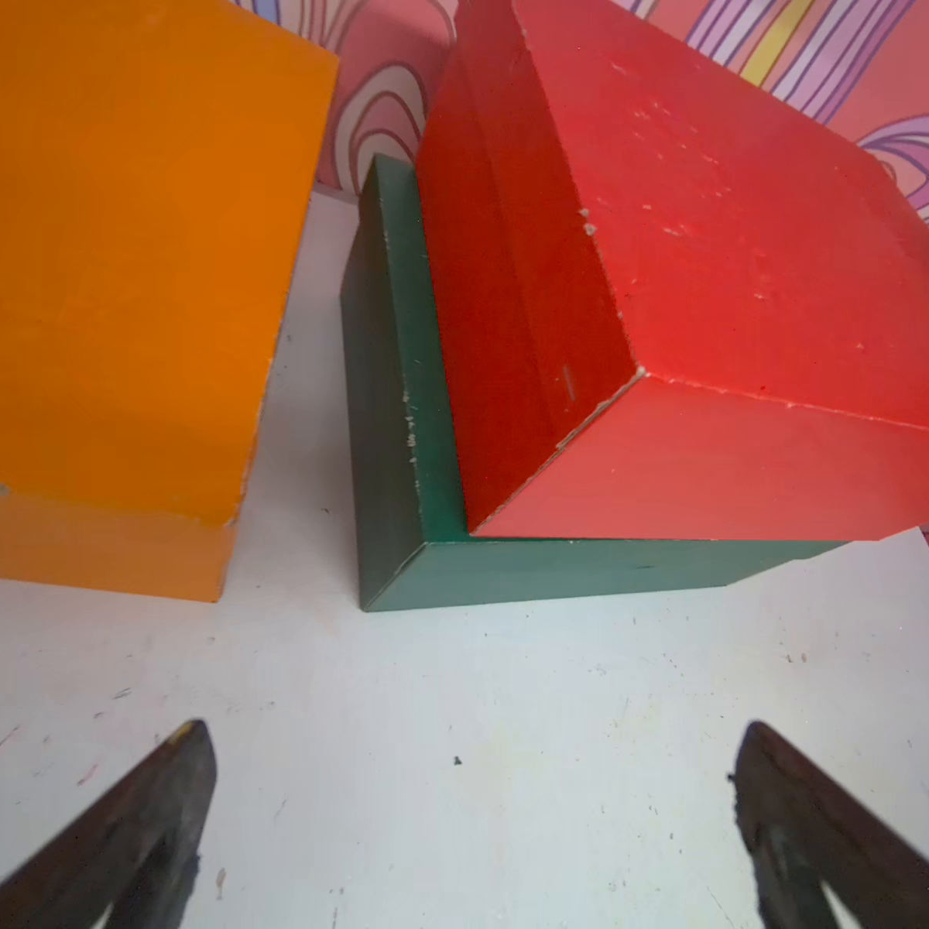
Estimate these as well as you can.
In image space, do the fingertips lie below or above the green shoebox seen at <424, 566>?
below

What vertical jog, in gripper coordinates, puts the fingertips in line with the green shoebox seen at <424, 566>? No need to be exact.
down by 6 centimeters

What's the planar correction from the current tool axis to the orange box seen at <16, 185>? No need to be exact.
left by 19 centimeters, then up by 9 centimeters

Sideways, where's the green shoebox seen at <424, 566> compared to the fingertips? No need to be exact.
left by 2 centimeters

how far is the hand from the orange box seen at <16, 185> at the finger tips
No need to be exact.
28 centimeters

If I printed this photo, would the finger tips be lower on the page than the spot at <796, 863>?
no

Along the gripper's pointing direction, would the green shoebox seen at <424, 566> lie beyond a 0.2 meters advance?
no

